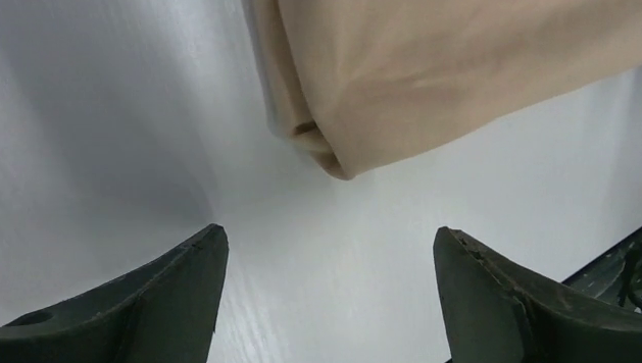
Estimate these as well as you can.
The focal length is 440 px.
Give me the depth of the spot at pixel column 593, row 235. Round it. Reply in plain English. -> About 31 centimeters from the camera.
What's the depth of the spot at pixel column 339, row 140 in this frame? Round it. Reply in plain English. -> It's roughly 16 centimeters from the lens.
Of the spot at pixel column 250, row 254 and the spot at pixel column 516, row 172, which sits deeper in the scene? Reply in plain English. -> The more distant is the spot at pixel column 516, row 172.
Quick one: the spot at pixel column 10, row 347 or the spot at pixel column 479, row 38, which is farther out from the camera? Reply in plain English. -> The spot at pixel column 479, row 38.
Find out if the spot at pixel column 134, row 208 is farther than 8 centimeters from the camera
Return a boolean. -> True
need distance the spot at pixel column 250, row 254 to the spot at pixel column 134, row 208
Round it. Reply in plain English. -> My estimate is 5 centimeters.
